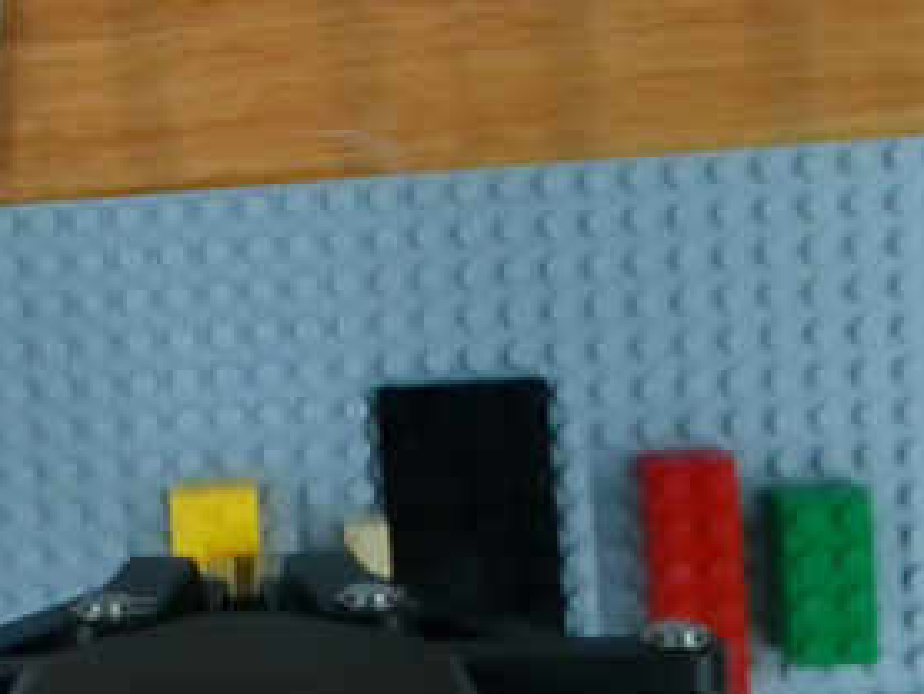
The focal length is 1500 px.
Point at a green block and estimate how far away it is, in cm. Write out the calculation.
Location: (818, 515)
Edge pixels: (816, 484), (831, 664)
Apparent size = sqrt((831 - 816)**2 + (664 - 484)**2) = 181 px
True size ~ 3.4 cm
Distance from the camera = focal length * true size / apparent size = 1500 * 3.4 / 181 = 28.2 cm
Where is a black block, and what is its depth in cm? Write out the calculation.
Location: (462, 432)
Edge pixels: (389, 515), (556, 502)
Apparent size = sqrt((556 - 389)**2 + (515 - 502)**2) = 168 px
True size ~ 3.1 cm
Distance from the camera = focal length * true size / apparent size = 1500 * 3.1 / 168 = 27.7 cm
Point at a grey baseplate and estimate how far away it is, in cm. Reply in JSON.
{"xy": [878, 315], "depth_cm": 28.5}
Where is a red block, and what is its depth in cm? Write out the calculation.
Location: (685, 482)
Edge pixels: (649, 586), (743, 579)
Apparent size = sqrt((743 - 649)**2 + (586 - 579)**2) = 94 px
True size ~ 1.7 cm
Distance from the camera = focal length * true size / apparent size = 1500 * 1.7 / 94 = 27.1 cm
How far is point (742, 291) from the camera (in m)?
0.28
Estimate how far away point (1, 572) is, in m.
0.29
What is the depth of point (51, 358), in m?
0.29
